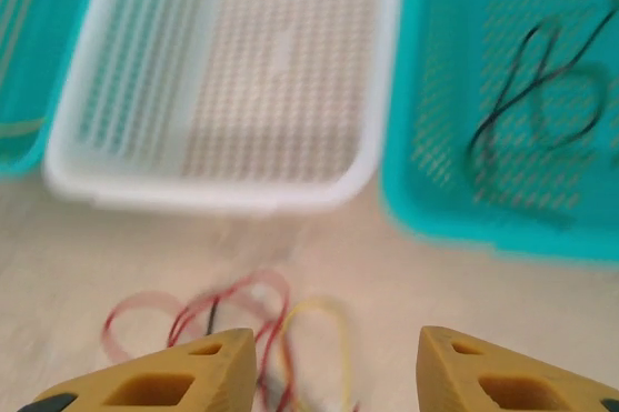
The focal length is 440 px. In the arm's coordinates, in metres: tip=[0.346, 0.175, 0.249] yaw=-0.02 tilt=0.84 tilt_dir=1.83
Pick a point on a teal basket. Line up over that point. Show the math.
Teal basket: pixel (616, 189)
Where the gripper would land: (439, 341)
Error right in the image: about 0.126 m
Error up in the image: about 0.098 m
Image right, in the arm's axes = (cos(yaw), sin(yaw)) = (cos(-0.02), sin(-0.02)) = (1.000, -0.020)
Image up, in the arm's axes = (-sin(yaw), cos(yaw)) = (0.020, 1.000)
Move = error right * image right + error up * image up = 0.126 * (1.000, -0.020) + 0.098 * (0.020, 1.000) = (0.128, 0.095) m
New position = tip + move = (0.346, 0.175) + (0.128, 0.095) = (0.474, 0.270) m
Distance to move = sqrt(0.128^2 + 0.095^2) = 0.159 m
Lined up before the move (within 0.02 m)? 0.159 >= 0.02, so no
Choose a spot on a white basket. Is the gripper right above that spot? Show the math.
White basket: pixel (228, 87)
Where the gripper would land: (439, 341)
Error right in the image: about -0.183 m
Error up in the image: about 0.233 m
Image right, in the arm's axes = (cos(yaw), sin(yaw)) = (cos(-0.02), sin(-0.02)) = (1.000, -0.020)
Image up, in the arm's axes = (-sin(yaw), cos(yaw)) = (0.020, 1.000)
Move = error right * image right + error up * image up = -0.183 * (1.000, -0.020) + 0.233 * (0.020, 1.000) = (-0.178, 0.237) m
New position = tip + move = (0.346, 0.175) + (-0.178, 0.237) = (0.168, 0.412) m
Distance to move = sqrt((-0.178)^2 + 0.237^2) = 0.296 m
Lined up (within 0.02 m)? 0.296 >= 0.02, so no
